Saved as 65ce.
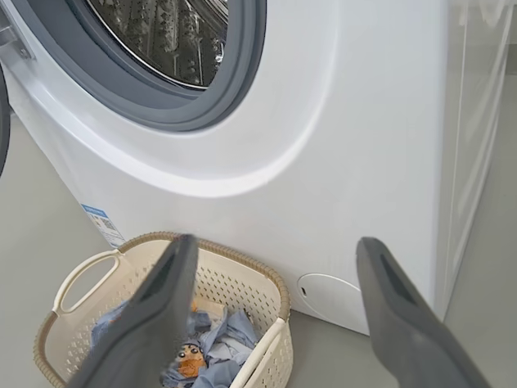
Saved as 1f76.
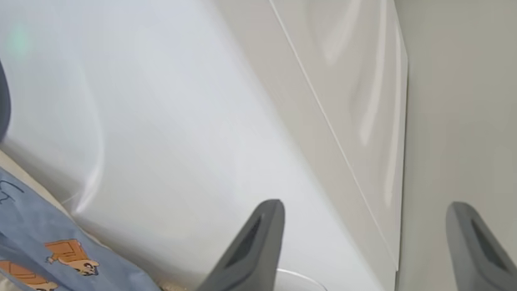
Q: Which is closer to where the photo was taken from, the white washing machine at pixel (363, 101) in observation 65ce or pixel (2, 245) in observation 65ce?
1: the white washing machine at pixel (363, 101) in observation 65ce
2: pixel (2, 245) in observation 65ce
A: 1
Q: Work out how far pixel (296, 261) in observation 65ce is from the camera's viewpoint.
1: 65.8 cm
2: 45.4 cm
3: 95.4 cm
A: 2
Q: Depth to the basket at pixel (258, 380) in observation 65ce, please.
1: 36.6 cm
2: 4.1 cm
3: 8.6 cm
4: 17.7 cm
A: 1
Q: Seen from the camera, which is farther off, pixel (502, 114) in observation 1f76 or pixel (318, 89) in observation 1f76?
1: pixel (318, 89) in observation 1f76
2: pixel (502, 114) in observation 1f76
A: 2
